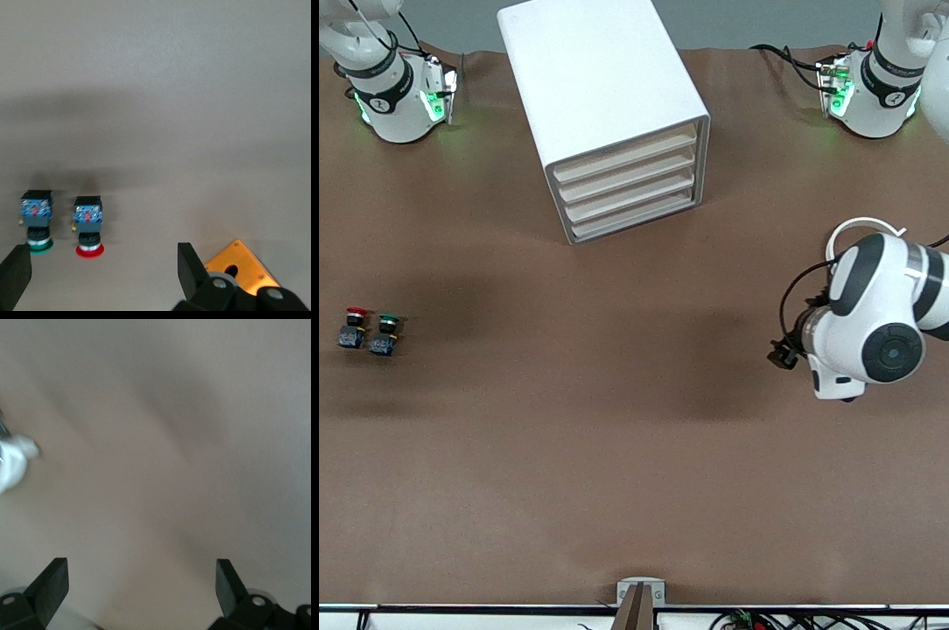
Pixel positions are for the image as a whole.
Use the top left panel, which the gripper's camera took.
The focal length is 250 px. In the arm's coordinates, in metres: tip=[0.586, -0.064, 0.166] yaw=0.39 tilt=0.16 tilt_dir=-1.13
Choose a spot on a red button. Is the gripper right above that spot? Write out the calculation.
Red button: at (89, 229)
Where the gripper would land: (110, 165)
Offset right in the picture ~ -0.028 m
Offset up in the picture ~ -0.078 m
Picture right, in the arm's axes = (cos(yaw), sin(yaw)) = (cos(0.39), sin(0.39)) = (0.925, 0.380)
Picture up, in the arm's axes = (-sin(yaw), cos(yaw)) = (-0.380, 0.925)
Move = offset right * picture right + offset up * picture up = -0.028 * (0.925, 0.380) + (-0.078) * (-0.380, 0.925) = (0.004, -0.083) m
New position = tip + move = (0.586, -0.064) + (0.004, -0.083) = (0.590, -0.147) m
Distance to move = sqrt(0.004**2 + (-0.083)**2) = 0.083 m
Lined up (within 0.02 m)? 0.083 >= 0.02, so no
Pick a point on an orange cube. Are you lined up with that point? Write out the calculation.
Orange cube: at (238, 263)
Where the gripper would land: (110, 165)
Offset right in the picture ~ 0.173 m
Offset up in the picture ~ -0.132 m
Picture right, in the arm's axes = (cos(yaw), sin(yaw)) = (cos(0.39), sin(0.39)) = (0.925, 0.380)
Picture up, in the arm's axes = (-sin(yaw), cos(yaw)) = (-0.380, 0.925)
Move = offset right * picture right + offset up * picture up = 0.173 * (0.925, 0.380) + (-0.132) * (-0.380, 0.925) = (0.210, -0.056) m
New position = tip + move = (0.586, -0.064) + (0.210, -0.056) = (0.796, -0.120) m
Distance to move = sqrt(0.210**2 + (-0.056)**2) = 0.217 m
Lined up (within 0.02 m)? 0.217 >= 0.02, so no
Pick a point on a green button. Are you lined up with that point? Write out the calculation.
Green button: at (37, 223)
Where the gripper would land: (110, 165)
Offset right in the picture ~ -0.093 m
Offset up in the picture ~ -0.068 m
Picture right, in the arm's axes = (cos(yaw), sin(yaw)) = (cos(0.39), sin(0.39)) = (0.925, 0.380)
Picture up, in the arm's axes = (-sin(yaw), cos(yaw)) = (-0.380, 0.925)
Move = offset right * picture right + offset up * picture up = -0.093 * (0.925, 0.380) + (-0.068) * (-0.380, 0.925) = (-0.060, -0.098) m
New position = tip + move = (0.586, -0.064) + (-0.060, -0.098) = (0.526, -0.162) m
Distance to move = sqrt((-0.060)**2 + (-0.098)**2) = 0.115 m
Lined up (within 0.02 m)? 0.115 >= 0.02, so no
